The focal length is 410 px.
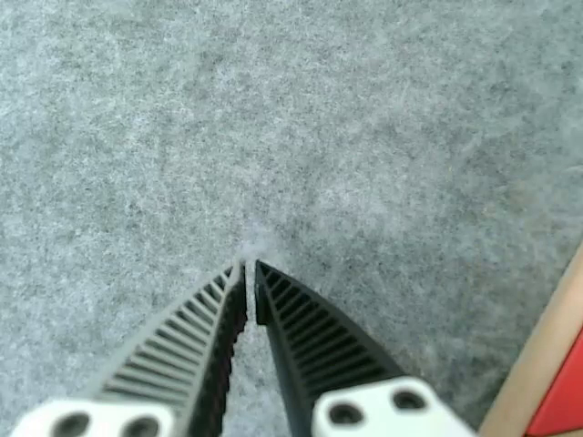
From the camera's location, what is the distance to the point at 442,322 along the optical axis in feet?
0.529

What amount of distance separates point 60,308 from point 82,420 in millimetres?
121

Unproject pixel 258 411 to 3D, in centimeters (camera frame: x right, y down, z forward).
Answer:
(-1.3, 7.4, 16.0)

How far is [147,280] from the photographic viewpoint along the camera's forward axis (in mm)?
174

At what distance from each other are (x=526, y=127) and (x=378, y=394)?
149mm

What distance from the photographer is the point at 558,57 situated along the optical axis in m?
0.180

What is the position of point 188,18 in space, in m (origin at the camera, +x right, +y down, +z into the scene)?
(-0.049, -0.097, 0.198)

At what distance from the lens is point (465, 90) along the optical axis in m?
0.181

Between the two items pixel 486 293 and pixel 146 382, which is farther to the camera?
pixel 486 293

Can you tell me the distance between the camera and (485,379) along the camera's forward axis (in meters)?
0.154

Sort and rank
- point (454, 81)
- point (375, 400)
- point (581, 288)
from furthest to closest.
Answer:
point (454, 81) > point (581, 288) > point (375, 400)

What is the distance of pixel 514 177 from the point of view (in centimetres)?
17.1

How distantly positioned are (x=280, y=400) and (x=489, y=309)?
3.49 inches

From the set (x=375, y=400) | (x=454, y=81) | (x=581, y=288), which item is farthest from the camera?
(x=454, y=81)

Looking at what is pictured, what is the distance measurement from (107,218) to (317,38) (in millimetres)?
125

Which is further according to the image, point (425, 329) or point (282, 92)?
point (282, 92)

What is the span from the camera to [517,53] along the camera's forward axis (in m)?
0.182

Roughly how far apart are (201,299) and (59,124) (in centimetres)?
13.3

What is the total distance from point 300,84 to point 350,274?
0.291 feet

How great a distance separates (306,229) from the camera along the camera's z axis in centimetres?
17.3

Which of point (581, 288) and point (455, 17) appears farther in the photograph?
point (455, 17)

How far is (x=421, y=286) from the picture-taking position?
6.49 inches

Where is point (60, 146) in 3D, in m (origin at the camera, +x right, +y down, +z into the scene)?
(-0.106, -0.034, 0.189)
